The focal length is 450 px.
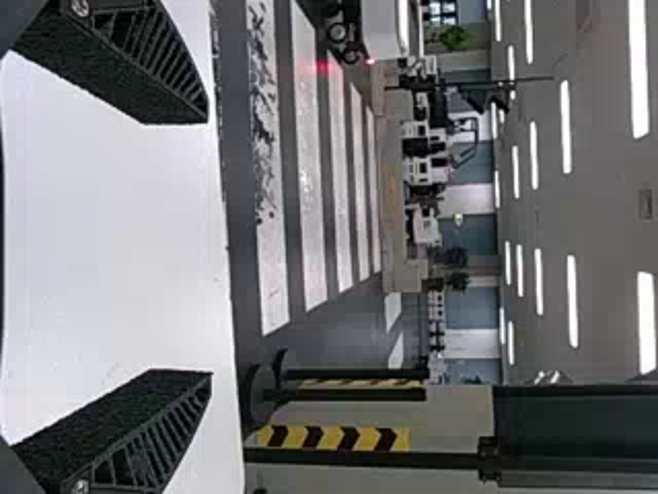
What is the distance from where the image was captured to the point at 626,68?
375.8 centimetres

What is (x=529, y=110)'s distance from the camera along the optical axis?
8.128 metres

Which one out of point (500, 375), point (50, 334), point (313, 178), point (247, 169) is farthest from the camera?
point (500, 375)

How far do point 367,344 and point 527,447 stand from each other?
3918mm

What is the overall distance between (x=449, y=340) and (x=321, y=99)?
9637mm

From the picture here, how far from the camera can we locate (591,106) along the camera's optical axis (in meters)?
4.757

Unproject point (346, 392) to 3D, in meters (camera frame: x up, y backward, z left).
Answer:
(-0.731, -2.255, -0.093)

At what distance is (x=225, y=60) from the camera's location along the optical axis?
2220mm

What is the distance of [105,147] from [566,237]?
6646mm

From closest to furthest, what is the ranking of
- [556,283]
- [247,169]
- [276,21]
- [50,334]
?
[50,334]
[247,169]
[276,21]
[556,283]

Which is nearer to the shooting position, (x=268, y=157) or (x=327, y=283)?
(x=268, y=157)

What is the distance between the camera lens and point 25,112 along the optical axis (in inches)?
13.72

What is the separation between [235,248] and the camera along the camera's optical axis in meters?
2.249

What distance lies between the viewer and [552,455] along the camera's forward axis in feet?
4.302

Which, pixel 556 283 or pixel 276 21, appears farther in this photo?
pixel 556 283

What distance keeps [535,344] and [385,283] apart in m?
3.880

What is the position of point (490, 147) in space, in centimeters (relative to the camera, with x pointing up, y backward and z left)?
(262.3, -1131.6, -424.1)

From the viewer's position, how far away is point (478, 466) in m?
1.328

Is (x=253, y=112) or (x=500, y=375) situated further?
(x=500, y=375)

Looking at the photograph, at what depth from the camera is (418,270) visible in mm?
6731

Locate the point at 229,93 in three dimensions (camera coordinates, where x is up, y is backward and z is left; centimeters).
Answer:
(75.4, -225.1, 48.2)

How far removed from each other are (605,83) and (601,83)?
9.6cm

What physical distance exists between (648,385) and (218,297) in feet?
4.722
